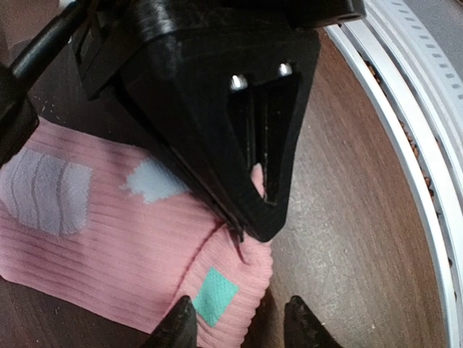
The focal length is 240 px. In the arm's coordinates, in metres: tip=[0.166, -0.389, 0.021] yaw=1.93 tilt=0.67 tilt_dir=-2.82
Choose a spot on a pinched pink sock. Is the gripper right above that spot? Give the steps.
Pinched pink sock: at (103, 232)
Where the gripper would land: (240, 307)
Gap right in the image: about -0.066 m
Gap up in the image: about 0.030 m
Image right, in the arm's axes = (cos(yaw), sin(yaw)) = (cos(1.93), sin(1.93)) = (-0.352, 0.936)
Image up, in the arm's axes = (-sin(yaw), cos(yaw)) = (-0.936, -0.352)
Move = gap right * image right + gap up * image up = -0.066 * (-0.352, 0.936) + 0.030 * (-0.936, -0.352) = (-0.005, -0.072) m
New position = tip + move = (0.166, -0.389) + (-0.005, -0.072) = (0.161, -0.461) m
Length of the move = sqrt((-0.005)^2 + (-0.072)^2) = 0.072 m
Lined up (within 0.02 m)? 0.072 >= 0.02, so no
